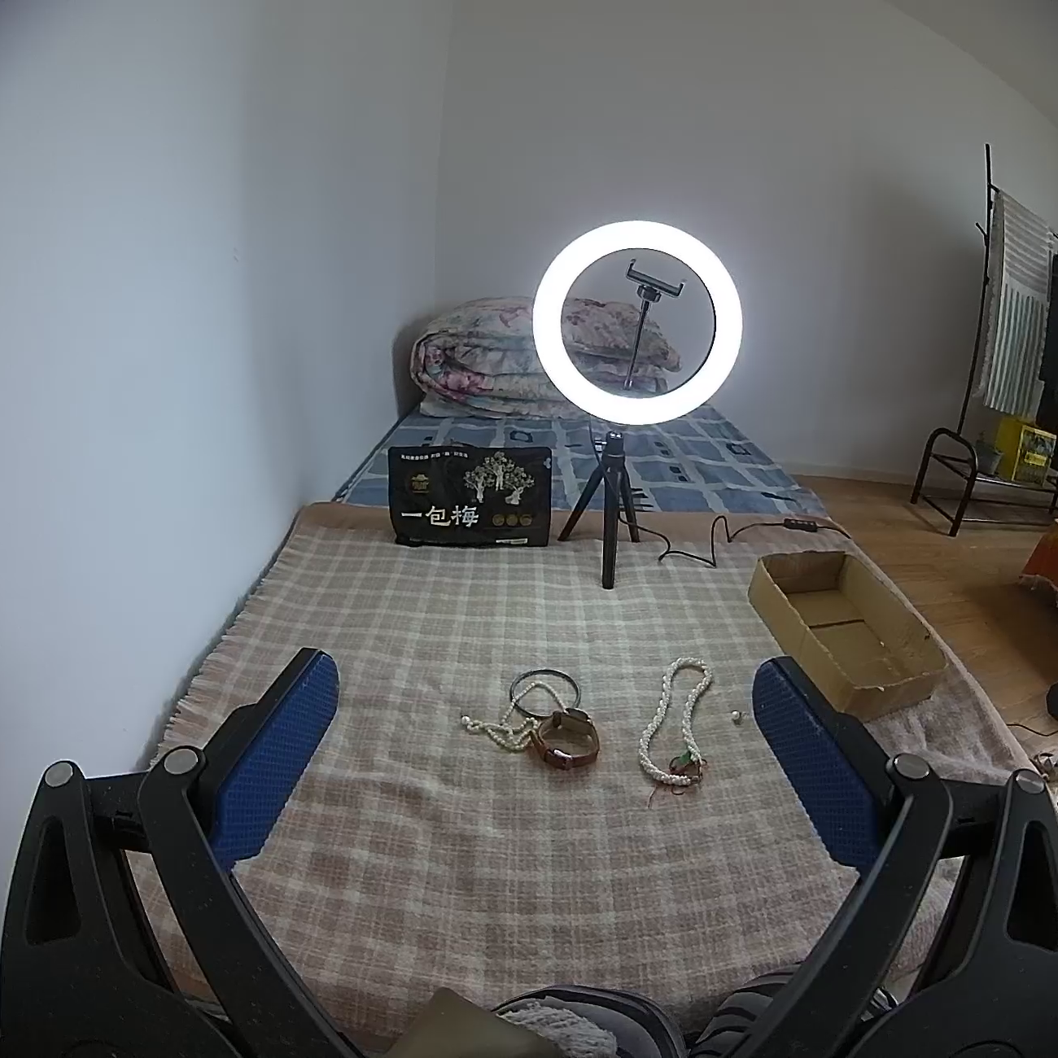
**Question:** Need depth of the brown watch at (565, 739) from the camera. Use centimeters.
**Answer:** Approx. 43.7 centimeters.

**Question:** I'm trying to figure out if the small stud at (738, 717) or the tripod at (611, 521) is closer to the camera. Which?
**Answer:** The small stud.

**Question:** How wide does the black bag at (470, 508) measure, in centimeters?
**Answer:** Approx. 14.9 centimeters.

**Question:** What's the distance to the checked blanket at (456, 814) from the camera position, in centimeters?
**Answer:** Approx. 35.8 centimeters.

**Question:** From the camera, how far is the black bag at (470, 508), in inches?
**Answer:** Approx. 28.5 inches.

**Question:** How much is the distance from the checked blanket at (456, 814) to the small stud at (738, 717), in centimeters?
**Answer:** Approx. 29.0 centimeters.

